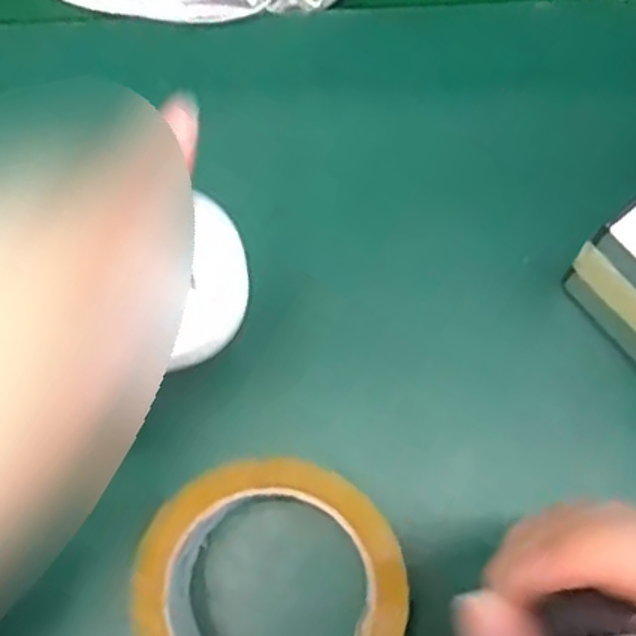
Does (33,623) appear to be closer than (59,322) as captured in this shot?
No

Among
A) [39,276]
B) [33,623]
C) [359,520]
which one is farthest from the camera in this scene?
[33,623]

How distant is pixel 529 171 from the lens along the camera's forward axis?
441 mm

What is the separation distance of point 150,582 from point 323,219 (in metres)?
0.203

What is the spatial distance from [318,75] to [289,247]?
86mm

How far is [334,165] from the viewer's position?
460 mm

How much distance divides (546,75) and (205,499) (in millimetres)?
256

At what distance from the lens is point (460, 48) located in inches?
17.54

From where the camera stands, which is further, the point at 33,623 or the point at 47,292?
the point at 33,623

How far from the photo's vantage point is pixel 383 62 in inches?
17.64

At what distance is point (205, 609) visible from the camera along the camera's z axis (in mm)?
393

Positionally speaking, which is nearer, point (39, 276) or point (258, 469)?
point (39, 276)

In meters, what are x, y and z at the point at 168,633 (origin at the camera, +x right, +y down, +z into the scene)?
(-0.056, 0.118, 0.342)

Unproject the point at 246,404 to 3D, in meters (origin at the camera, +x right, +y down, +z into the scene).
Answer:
(-0.037, 0.045, 0.469)

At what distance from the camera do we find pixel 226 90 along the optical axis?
445mm

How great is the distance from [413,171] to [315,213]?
0.054 meters

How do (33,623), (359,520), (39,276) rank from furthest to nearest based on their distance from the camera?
(33,623), (359,520), (39,276)

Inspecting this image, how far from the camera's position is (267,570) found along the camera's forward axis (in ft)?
1.306

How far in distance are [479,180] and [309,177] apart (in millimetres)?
85

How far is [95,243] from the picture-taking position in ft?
0.869

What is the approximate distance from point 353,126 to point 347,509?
0.197 metres

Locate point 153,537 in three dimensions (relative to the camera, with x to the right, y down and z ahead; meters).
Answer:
(-0.063, 0.084, 0.349)

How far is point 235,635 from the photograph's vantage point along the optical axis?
391 millimetres
